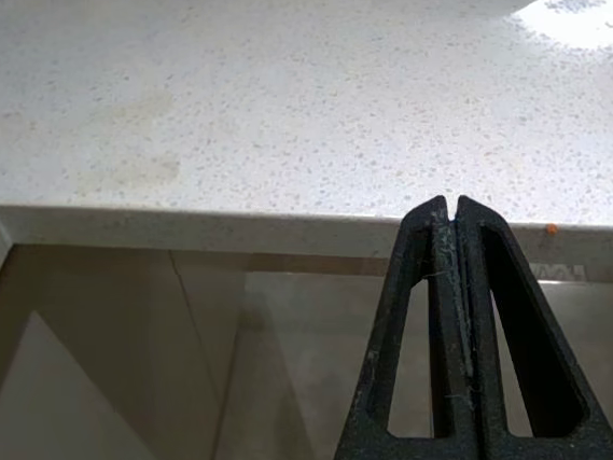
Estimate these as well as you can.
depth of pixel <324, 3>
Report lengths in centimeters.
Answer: around 58.9 centimeters
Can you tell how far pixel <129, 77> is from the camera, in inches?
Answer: around 20.8 inches
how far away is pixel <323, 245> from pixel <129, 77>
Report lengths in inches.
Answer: around 7.9 inches
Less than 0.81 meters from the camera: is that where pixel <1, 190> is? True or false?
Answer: true
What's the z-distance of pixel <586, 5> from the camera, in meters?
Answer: around 0.577 meters
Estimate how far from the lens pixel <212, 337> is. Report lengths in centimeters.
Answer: around 110.7 centimeters
